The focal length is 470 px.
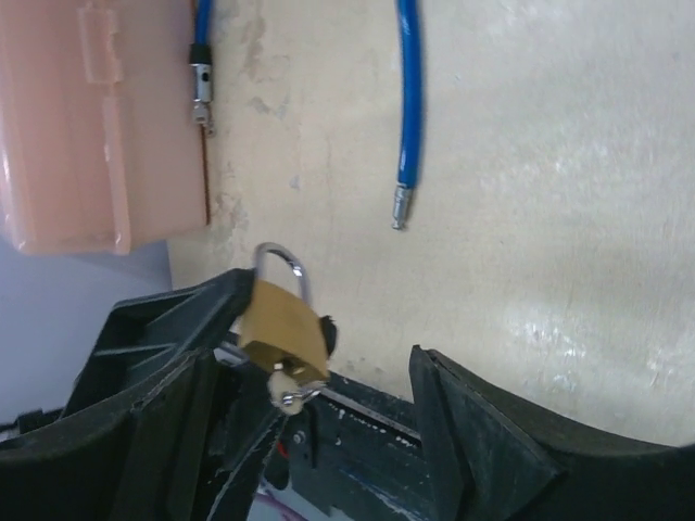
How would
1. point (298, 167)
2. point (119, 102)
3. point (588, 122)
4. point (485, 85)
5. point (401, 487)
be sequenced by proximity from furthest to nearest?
point (119, 102) > point (298, 167) > point (401, 487) > point (485, 85) > point (588, 122)

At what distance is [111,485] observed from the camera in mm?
71

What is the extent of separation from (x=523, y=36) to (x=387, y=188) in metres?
0.136

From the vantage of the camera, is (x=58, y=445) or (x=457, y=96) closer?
(x=58, y=445)

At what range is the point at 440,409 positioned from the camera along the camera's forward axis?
0.117 meters

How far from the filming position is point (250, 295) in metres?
0.166

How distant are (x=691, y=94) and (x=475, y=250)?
0.448 feet

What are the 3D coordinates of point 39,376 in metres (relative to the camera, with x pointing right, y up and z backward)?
(-0.445, -0.167, -0.647)

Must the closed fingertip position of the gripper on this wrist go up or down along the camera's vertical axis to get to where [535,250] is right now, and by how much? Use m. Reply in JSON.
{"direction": "up", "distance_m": 0.034}

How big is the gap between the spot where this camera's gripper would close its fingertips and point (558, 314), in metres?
0.189

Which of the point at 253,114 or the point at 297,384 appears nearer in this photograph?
the point at 297,384

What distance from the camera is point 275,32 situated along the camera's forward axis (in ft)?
1.420

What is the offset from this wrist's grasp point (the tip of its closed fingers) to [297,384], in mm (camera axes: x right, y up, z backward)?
(-6, -14, -12)

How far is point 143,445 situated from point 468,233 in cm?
26.6

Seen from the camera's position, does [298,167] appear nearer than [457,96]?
No

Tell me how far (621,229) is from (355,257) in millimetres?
203

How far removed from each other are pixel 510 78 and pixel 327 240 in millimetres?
204

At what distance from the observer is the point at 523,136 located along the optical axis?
0.280 m

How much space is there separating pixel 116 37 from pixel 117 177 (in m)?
0.139

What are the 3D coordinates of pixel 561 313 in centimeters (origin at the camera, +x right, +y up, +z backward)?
(12.4, -3.1, -28.0)

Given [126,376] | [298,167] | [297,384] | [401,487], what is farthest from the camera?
[298,167]

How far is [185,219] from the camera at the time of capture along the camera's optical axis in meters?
0.554

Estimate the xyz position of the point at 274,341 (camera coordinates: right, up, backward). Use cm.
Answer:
(-2.5, -2.7, -15.6)

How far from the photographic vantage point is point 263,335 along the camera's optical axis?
6.08 inches

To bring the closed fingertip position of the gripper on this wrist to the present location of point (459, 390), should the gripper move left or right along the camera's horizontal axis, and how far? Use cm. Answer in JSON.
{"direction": "right", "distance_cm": 3.5}

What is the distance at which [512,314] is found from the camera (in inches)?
11.94

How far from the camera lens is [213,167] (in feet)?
1.832
